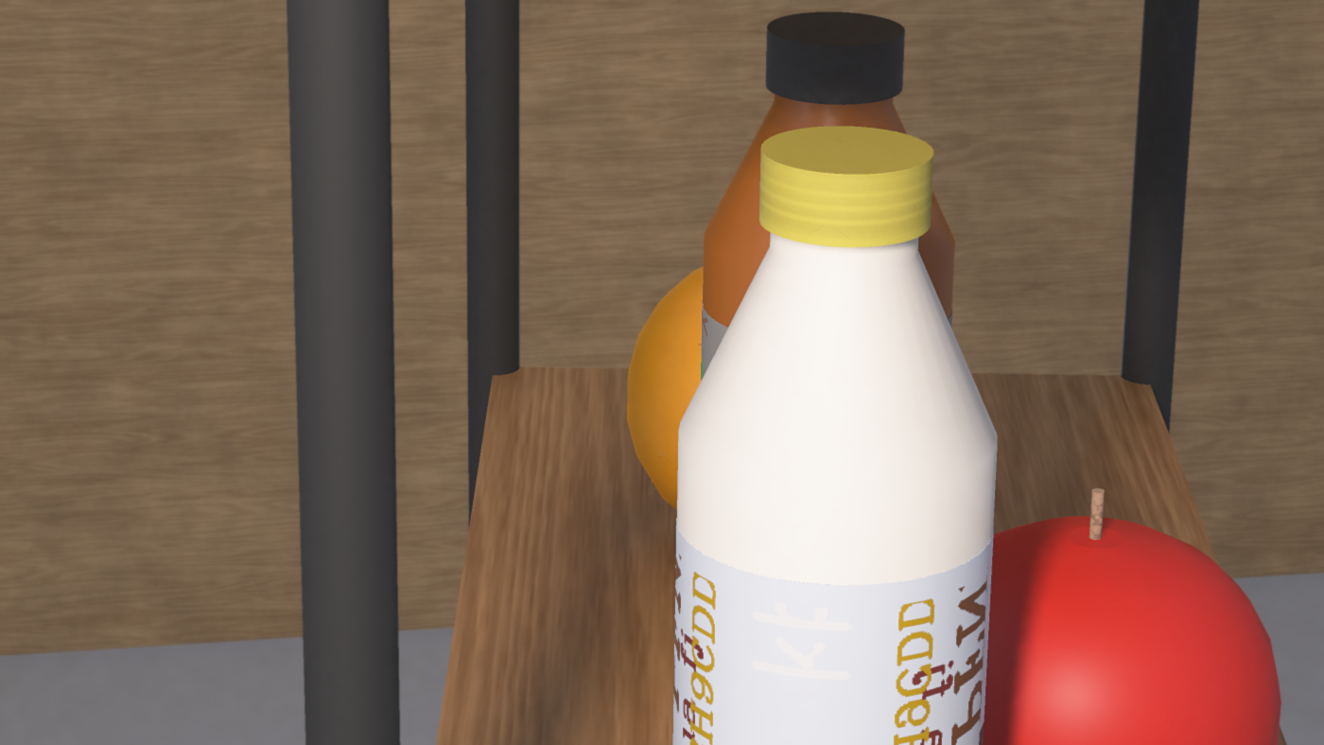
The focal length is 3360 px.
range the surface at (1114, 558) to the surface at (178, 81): 2.727 m
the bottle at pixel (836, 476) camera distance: 0.575 m
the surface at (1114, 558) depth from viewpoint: 0.672 m
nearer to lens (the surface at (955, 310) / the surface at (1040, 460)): the surface at (1040, 460)
